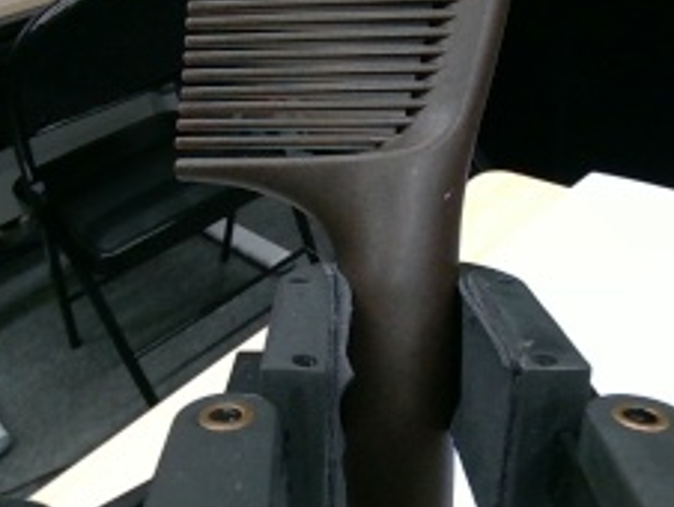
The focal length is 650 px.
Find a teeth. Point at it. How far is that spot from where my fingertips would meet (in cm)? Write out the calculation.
Where the fingertips would meet: pixel (409, 331), depth ~ 11.2 cm
Teeth: pixel (314, 34), depth ~ 9.7 cm
Forward = object depth - fingertip depth = 9.7 - 11.2 = -1.5 cm
Right of the fingertips ~ -1.6 cm
Down from the fingertips ~ -4.5 cm
Straight-line distance = sqrt(forward**2 + right**2 + down**2) = sqrt((-1.5)**2 + (-1.6)**2 + (-4.5)**2) = 5.0 cm
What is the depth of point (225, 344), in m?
1.417
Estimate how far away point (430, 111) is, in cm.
9.6
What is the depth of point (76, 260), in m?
1.043
